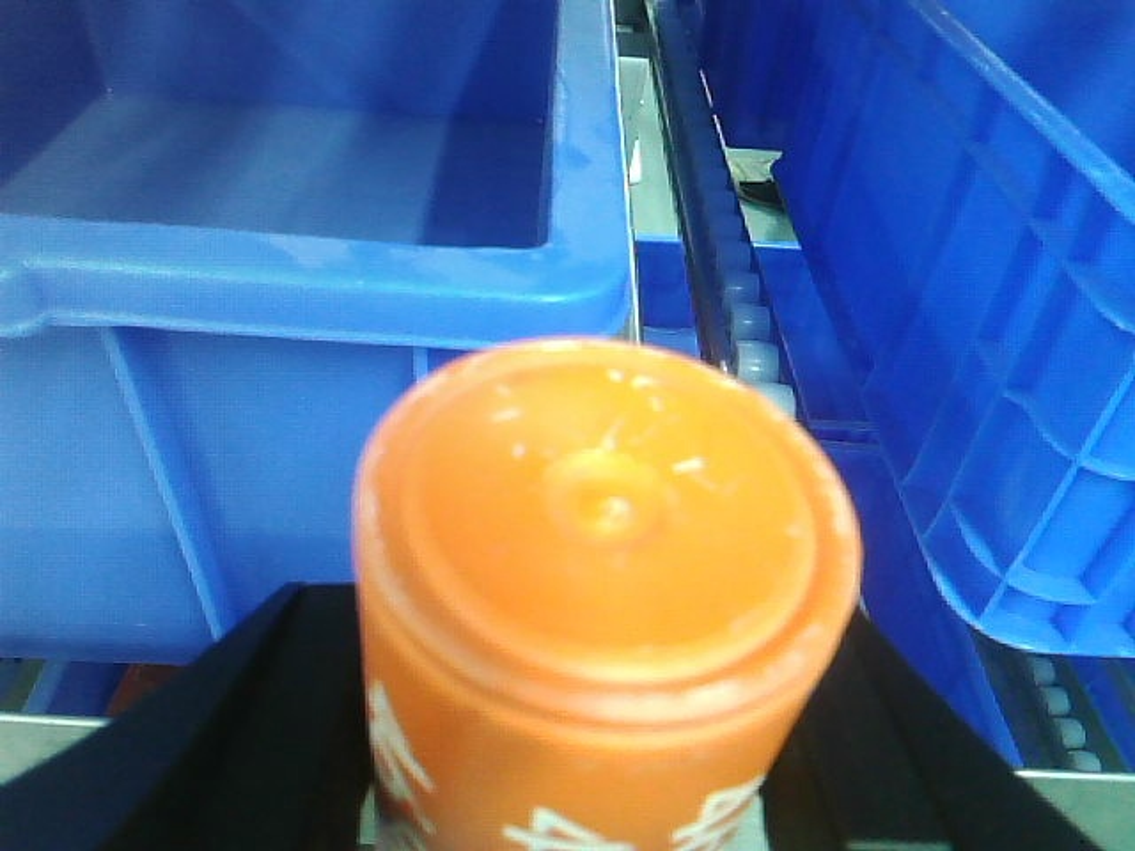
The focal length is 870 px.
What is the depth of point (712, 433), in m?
0.085
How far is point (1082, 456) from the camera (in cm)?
25.0
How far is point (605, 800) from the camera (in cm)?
7.0
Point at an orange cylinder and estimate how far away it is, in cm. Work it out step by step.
Position in the image: (603, 515)
Edges: (359, 594), (859, 594)
Span in pixels = 859 - 359 = 500 px
Physical span ≈ 4.3 cm
Distance from the camera = focal length × physical span / span in pixels = 870 × 4.3 / 500 = 7.5 cm
